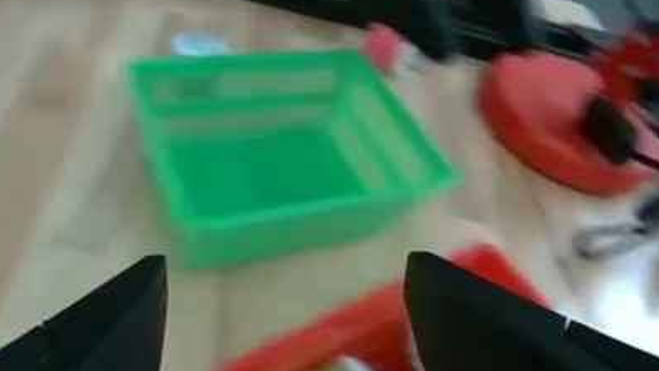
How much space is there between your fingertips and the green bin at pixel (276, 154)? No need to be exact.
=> 24 cm.
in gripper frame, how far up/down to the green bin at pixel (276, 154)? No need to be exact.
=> 4 cm down.
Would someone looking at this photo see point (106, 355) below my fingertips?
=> Yes.
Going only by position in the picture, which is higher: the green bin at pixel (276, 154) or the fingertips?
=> The green bin at pixel (276, 154).
